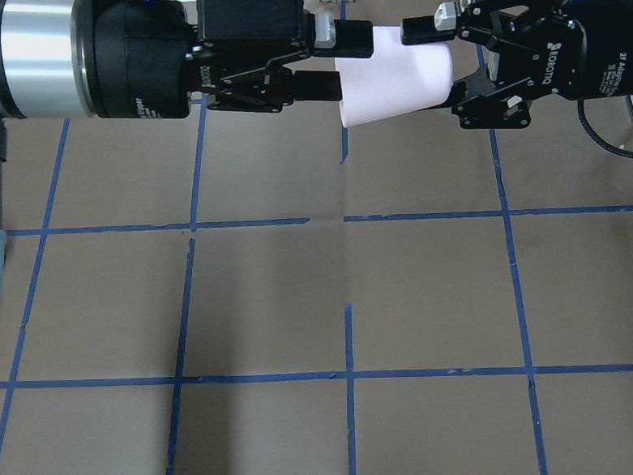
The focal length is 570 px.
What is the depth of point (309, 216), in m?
0.894
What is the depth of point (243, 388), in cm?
78.4
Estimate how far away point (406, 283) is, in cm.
83.5
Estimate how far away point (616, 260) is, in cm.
83.1
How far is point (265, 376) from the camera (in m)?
0.793
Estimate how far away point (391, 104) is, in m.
0.423
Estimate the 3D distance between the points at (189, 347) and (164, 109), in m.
0.524
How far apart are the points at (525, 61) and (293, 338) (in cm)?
52.3
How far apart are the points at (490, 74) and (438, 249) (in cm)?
44.7
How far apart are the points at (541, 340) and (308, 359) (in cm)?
32.7
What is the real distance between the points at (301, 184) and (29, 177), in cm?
45.9
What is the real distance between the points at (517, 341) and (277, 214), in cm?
40.5
